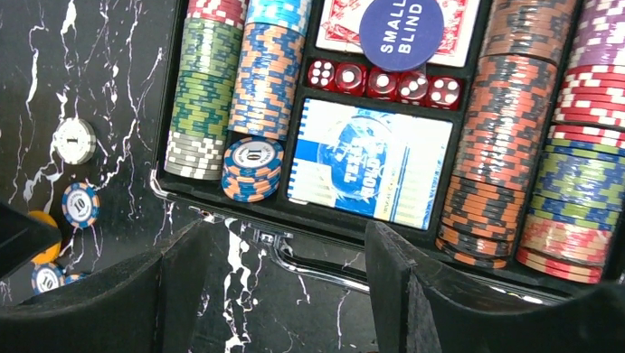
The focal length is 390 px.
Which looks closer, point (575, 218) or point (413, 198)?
point (575, 218)

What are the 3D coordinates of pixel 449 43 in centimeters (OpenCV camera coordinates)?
(7.9, -7.7, 22.8)

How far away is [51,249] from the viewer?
1.106 feet

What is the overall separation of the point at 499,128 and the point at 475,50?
0.052 metres

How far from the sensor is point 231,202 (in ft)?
0.845

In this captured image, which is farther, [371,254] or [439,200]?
[439,200]

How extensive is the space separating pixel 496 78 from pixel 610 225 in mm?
93

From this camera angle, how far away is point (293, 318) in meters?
0.290

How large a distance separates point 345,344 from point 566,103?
0.676ft

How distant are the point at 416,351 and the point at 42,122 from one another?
1.279 ft

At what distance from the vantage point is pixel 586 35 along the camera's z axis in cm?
19.8

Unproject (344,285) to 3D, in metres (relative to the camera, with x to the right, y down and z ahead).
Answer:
(0.022, 0.075, 0.268)

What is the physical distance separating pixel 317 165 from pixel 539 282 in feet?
0.459

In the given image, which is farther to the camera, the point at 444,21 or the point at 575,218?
the point at 444,21

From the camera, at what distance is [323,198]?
250 millimetres

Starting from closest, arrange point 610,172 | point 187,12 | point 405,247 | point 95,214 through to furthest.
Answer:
point 405,247, point 610,172, point 187,12, point 95,214

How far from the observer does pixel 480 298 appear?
0.240 ft

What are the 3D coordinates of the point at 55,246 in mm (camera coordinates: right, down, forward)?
(-226, 62, 337)

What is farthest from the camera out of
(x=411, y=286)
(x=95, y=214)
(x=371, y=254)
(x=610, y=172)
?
(x=95, y=214)

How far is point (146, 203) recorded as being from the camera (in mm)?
323

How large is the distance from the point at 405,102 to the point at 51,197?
323mm

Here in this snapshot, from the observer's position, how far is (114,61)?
325 mm

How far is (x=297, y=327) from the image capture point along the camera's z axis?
0.290m
